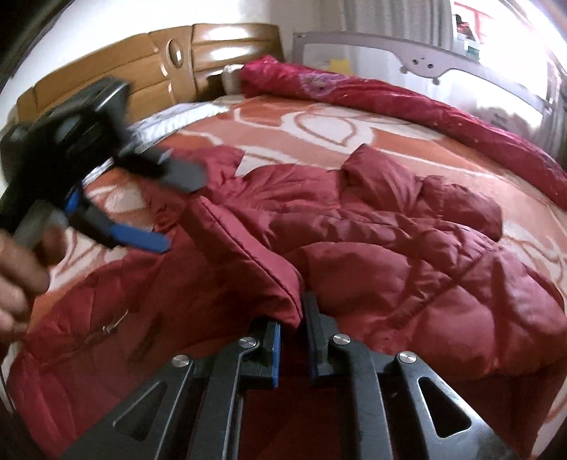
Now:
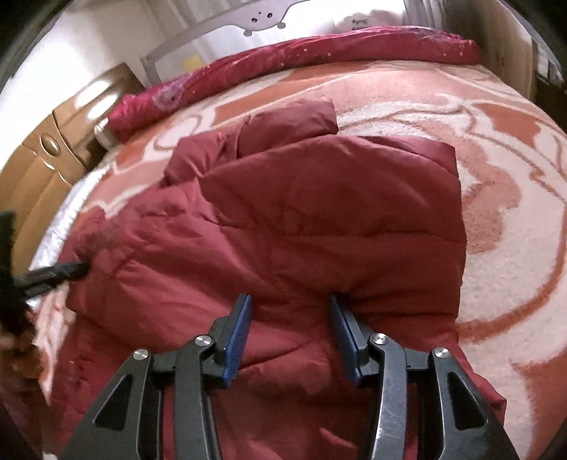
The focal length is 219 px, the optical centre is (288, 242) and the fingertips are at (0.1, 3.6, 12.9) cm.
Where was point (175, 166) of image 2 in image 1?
[372, 176]
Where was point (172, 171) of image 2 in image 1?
[368, 179]
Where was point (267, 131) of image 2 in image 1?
[470, 211]
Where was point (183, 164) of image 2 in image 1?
[382, 180]
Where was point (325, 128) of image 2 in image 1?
[498, 234]
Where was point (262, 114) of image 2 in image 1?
[465, 188]
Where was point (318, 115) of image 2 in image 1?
[498, 221]
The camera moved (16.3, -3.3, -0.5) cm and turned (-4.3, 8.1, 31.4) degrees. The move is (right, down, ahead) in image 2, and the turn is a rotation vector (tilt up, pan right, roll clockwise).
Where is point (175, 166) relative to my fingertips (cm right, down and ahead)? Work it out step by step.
In image 1: (372, 176)
Lens distortion: too large to triangulate
Depth ≈ 26.4 cm
Right of the camera ≈ -15.8 cm
Down from the camera ≈ -10.8 cm
Offset = (right, down, depth) - fingertips = (-15.8, -10.8, 26.4) - (0.1, 3.6, 12.9) = (-15.9, -14.4, 13.5) cm
If I closed now, would that point be between the fingertips? no
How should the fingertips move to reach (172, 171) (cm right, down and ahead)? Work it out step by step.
In image 1: (368, 179)
Lens distortion: too large to triangulate
Depth ≈ 26.2 cm
Right of the camera ≈ -16.2 cm
Down from the camera ≈ -9.9 cm
Offset = (right, down, depth) - fingertips = (-16.2, -9.9, 26.2) - (0.1, 3.6, 12.9) = (-16.3, -13.5, 13.3) cm
If I closed now, would that point be between the fingertips? no
